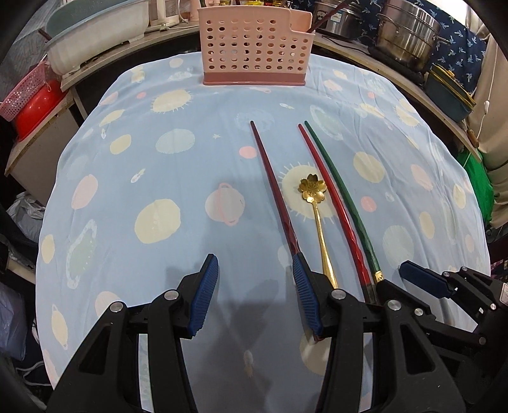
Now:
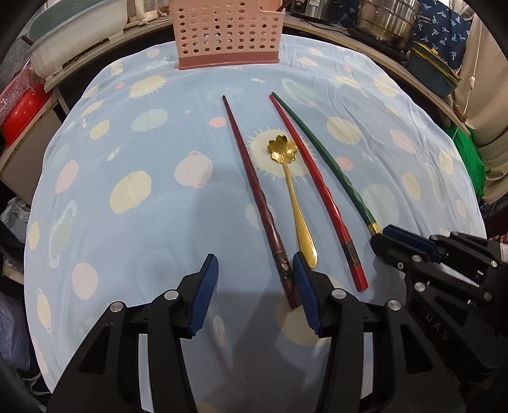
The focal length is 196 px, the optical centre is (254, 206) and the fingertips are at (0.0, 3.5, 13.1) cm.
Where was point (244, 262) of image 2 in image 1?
[274, 301]
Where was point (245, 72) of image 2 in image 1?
[274, 96]
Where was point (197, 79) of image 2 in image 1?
[225, 100]
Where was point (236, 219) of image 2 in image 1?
[268, 262]
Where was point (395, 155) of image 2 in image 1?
[414, 193]
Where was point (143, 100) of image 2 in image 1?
[167, 117]
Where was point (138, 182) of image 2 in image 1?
[165, 211]
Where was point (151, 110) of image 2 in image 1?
[177, 130]
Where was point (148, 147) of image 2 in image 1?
[175, 172]
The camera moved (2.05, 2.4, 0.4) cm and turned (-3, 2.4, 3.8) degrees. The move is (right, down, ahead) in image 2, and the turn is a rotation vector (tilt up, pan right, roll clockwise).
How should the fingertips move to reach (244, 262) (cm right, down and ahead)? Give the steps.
Same point in image 1: (274, 301)
Lens distortion: too large to triangulate
Depth: about 12.9 cm
Right of the camera = (x - centre x) * depth / focal length = (244 - 254) * 12.9 / 196 = -0.7 cm
Down from the camera = (y - centre y) * depth / focal length = (262 - 206) * 12.9 / 196 = 3.7 cm
From the fingertips = (right, down, depth) - fingertips = (-0.7, 3.7, 12.9) - (0.0, 3.5, 13.1) = (-0.7, 0.2, -0.2) cm
Is that point where the fingertips would close? yes
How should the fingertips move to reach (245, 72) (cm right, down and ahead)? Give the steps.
Same point in image 1: (274, 96)
Lens distortion: too large to triangulate
Depth: about 25.0 cm
Right of the camera: about -1.3 cm
Down from the camera: about -20.5 cm
From the fingertips = (right, down, depth) - fingertips = (-1.3, -20.5, 25.0) - (0.0, 3.5, 13.1) = (-1.3, -24.0, 11.9) cm
Is that point where the fingertips would close? no
